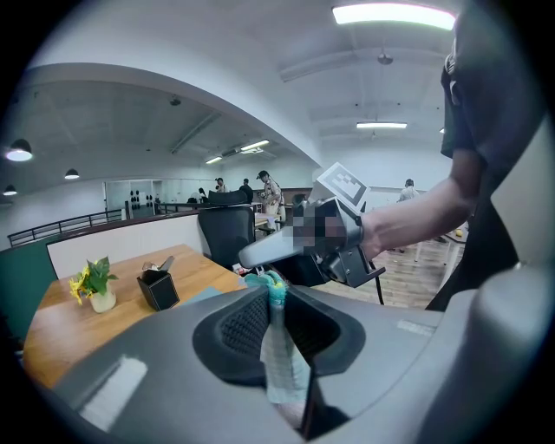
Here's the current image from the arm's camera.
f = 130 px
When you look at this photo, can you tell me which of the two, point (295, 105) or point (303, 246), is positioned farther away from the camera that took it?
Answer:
Point (295, 105), I'd say.
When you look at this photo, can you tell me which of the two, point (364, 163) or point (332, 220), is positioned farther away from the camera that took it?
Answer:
Point (364, 163), I'd say.
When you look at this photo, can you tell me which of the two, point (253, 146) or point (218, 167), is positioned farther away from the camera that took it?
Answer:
Point (218, 167), I'd say.
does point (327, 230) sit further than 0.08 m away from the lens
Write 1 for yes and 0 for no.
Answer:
1
